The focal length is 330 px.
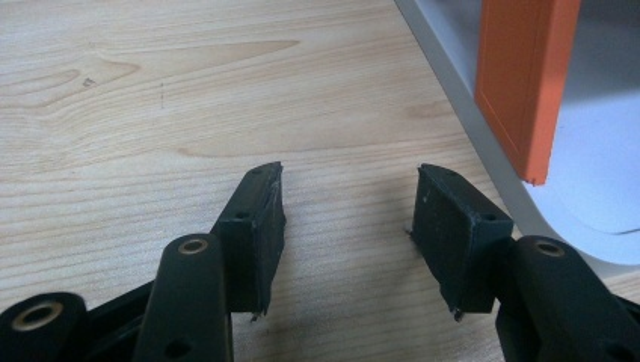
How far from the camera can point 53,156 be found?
123 millimetres

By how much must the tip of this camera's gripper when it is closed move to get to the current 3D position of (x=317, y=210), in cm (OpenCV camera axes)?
(-1.0, 0.3, 0.0)

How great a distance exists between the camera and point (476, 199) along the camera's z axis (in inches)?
2.94

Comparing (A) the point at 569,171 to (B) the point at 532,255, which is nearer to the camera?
(B) the point at 532,255

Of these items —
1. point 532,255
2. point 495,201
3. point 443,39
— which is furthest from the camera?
point 443,39

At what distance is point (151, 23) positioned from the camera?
0.161 meters

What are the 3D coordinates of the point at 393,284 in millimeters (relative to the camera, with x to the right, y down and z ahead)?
(23, 32, 101)

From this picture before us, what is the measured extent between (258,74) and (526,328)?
13.0cm

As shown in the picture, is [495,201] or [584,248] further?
[495,201]

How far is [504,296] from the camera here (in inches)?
2.62

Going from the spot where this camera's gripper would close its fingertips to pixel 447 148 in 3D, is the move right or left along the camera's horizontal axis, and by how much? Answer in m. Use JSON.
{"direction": "right", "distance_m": 0.040}

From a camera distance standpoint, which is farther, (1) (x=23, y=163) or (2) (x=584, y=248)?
(1) (x=23, y=163)

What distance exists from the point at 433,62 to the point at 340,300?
0.362ft

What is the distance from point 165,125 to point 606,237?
0.511ft

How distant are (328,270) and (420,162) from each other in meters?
0.054

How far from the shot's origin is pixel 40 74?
0.143 meters

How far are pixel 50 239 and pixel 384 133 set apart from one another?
122 mm

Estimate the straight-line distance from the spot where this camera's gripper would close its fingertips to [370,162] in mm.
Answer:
20

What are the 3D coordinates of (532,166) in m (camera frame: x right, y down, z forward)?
(0.067, -0.005, 0.103)

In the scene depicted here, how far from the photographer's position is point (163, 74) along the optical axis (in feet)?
0.472

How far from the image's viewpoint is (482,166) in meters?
0.123

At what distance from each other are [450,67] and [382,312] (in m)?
0.101

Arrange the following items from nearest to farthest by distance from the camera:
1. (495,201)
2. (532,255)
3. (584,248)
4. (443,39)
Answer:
(532,255) < (584,248) < (495,201) < (443,39)

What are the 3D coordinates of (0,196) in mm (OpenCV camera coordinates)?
(-112, 5, 114)

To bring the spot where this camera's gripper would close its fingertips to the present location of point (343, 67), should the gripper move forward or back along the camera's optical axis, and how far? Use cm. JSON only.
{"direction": "forward", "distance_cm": 3.4}

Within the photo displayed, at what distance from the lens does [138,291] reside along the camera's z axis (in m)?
0.066

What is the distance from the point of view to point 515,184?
108 millimetres
